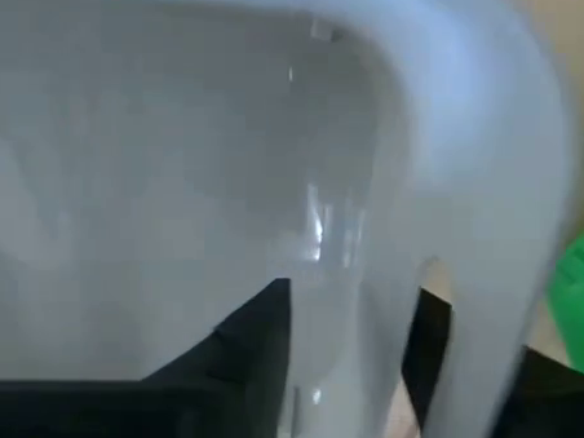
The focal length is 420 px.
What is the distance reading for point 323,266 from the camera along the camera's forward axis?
0.131 m

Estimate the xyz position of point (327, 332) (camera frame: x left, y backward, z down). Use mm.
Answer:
(-12, -142, 39)

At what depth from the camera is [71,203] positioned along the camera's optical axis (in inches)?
5.05

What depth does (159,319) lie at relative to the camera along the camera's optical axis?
0.144 m

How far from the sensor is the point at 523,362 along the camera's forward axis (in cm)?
6.3

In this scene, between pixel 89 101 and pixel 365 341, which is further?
pixel 365 341

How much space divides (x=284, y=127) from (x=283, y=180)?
0.015m

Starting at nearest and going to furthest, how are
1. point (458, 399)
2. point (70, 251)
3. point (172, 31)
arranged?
1. point (458, 399)
2. point (172, 31)
3. point (70, 251)

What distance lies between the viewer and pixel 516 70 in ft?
0.346

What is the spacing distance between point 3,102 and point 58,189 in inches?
1.05

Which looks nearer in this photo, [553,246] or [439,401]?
[439,401]

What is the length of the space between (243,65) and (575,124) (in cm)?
9.2

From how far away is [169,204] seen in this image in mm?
126

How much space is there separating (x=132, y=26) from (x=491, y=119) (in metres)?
0.096

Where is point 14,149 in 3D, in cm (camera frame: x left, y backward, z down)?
(7.9, -12.2, -2.0)

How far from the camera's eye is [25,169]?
4.92 inches

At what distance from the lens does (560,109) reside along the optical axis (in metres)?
0.110

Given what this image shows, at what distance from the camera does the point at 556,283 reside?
0.375 ft

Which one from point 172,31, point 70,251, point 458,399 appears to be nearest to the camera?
point 458,399

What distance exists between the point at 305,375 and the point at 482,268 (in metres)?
0.072

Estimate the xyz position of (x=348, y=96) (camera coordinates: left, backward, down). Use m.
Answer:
(-0.015, -0.110, -0.032)

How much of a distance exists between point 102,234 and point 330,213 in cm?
7.1

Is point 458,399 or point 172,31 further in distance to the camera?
point 172,31
